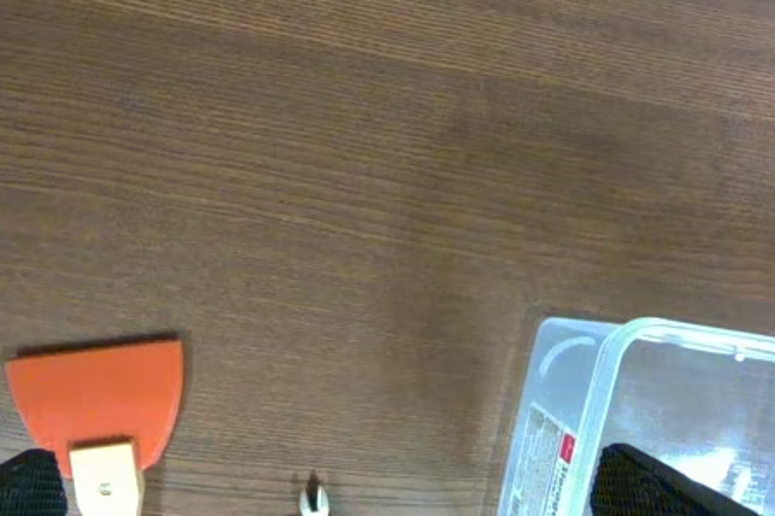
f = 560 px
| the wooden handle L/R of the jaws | Left. |
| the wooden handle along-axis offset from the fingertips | 6.2 inches. |
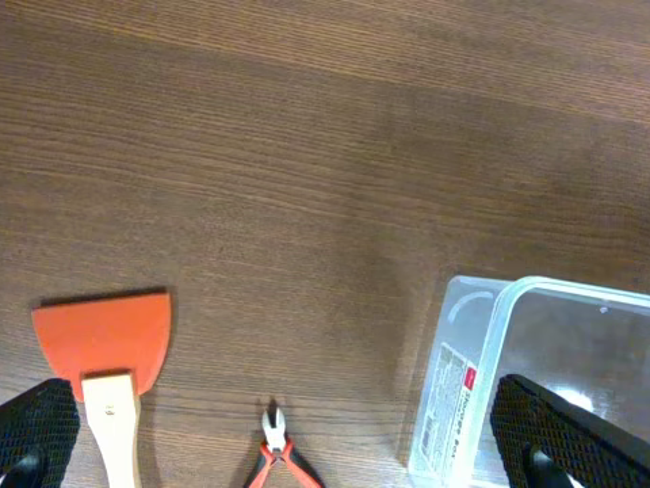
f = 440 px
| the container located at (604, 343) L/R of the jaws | Right. |
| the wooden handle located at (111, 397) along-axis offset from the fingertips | 6.2 inches. |
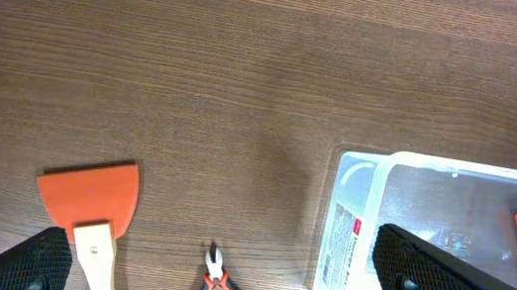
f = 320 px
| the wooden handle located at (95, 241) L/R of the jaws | Left. |
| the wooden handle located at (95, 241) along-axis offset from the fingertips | 6.2 inches. |
